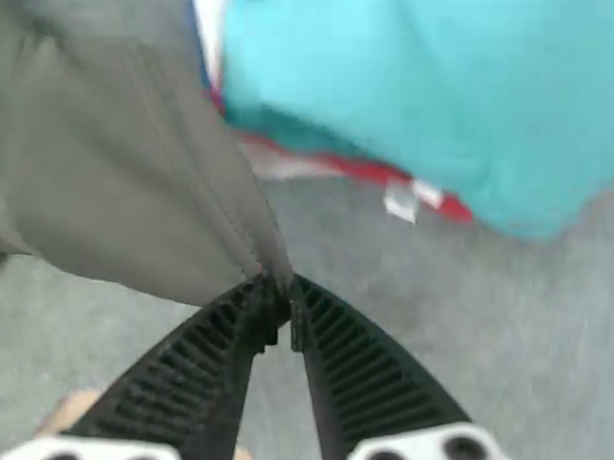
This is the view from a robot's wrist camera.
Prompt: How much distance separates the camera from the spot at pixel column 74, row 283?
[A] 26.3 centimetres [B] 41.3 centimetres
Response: [A] 26.3 centimetres

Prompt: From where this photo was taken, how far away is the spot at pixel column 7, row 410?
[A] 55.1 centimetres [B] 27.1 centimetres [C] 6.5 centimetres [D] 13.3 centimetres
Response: [B] 27.1 centimetres

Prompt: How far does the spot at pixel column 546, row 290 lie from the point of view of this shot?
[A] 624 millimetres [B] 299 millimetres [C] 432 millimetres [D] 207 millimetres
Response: [B] 299 millimetres

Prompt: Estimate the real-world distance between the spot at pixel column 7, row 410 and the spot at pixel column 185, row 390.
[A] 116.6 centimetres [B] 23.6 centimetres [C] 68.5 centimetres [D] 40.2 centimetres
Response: [B] 23.6 centimetres

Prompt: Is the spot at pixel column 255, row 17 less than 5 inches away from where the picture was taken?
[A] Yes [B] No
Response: [B] No

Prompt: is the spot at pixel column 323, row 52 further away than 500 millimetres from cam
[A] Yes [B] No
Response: [B] No

